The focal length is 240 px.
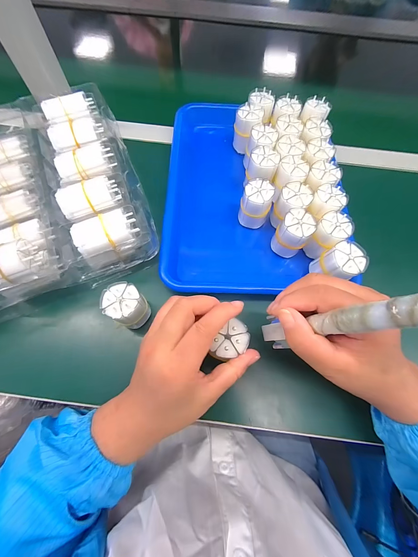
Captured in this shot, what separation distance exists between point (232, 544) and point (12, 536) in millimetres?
176

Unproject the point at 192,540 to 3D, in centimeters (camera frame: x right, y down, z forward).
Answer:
(-1.4, 22.5, 20.3)

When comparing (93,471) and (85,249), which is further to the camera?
(85,249)

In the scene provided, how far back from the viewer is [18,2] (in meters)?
0.278

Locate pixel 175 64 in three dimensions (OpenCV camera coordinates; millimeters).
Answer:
(-157, -997, 1103)

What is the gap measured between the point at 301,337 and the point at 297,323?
1.1cm

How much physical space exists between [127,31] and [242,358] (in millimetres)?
1893

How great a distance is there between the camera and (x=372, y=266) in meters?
1.104

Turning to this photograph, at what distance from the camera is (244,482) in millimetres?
276

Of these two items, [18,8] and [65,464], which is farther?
[18,8]

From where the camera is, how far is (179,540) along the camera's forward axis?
196 millimetres

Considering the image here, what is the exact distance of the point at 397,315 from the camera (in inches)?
4.76

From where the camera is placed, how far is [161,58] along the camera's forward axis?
1421mm

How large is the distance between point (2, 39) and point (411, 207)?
42.47 inches

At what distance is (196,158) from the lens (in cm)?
37.1

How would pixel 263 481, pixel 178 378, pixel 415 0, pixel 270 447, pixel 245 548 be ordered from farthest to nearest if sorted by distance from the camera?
1. pixel 415 0
2. pixel 270 447
3. pixel 263 481
4. pixel 245 548
5. pixel 178 378

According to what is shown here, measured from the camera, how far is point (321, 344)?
0.560 ft

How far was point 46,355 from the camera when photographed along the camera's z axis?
299 mm

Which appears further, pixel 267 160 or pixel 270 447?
pixel 270 447

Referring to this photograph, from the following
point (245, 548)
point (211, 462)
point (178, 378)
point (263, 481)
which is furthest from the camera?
point (211, 462)

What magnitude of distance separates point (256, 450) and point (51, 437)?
0.237 metres

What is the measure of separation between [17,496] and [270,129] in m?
0.475

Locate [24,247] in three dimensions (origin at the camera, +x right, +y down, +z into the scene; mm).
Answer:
(-190, -31, 244)
